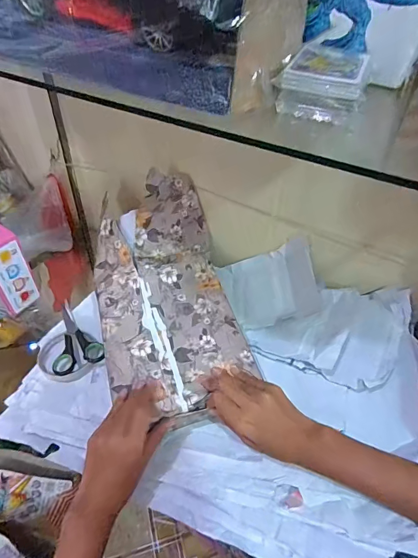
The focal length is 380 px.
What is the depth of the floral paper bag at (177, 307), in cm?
50.9
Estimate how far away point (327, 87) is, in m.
0.25
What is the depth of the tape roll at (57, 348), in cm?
56.0
